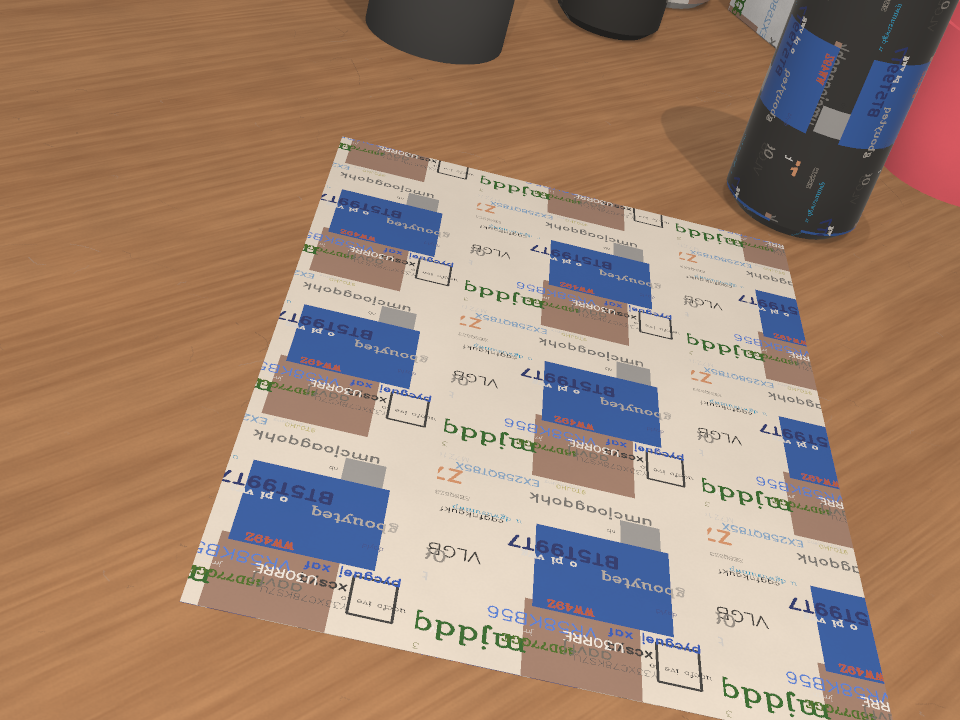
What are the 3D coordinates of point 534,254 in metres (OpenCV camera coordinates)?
(0.023, -0.044, 0.576)

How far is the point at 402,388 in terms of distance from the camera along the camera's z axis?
0.479 meters

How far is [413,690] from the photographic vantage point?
37.1 cm

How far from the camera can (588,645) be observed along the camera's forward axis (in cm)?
40.0

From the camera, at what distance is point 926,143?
71.5 centimetres

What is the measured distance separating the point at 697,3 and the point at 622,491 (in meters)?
0.496

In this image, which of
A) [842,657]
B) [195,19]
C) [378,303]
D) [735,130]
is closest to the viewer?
[842,657]

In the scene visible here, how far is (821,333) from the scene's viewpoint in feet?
1.900

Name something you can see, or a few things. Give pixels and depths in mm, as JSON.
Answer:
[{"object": "mug", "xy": [934, 126], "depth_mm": 709}]

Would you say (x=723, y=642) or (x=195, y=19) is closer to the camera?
(x=723, y=642)

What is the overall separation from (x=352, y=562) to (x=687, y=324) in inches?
8.30

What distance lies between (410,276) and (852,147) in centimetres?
21.8

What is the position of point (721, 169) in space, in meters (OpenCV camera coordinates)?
(0.122, -0.096, 0.689)

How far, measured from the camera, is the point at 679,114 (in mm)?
733

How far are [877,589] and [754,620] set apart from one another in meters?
0.053

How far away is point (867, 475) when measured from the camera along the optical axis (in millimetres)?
503

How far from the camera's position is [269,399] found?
45.7 cm

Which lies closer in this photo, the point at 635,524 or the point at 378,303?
the point at 635,524
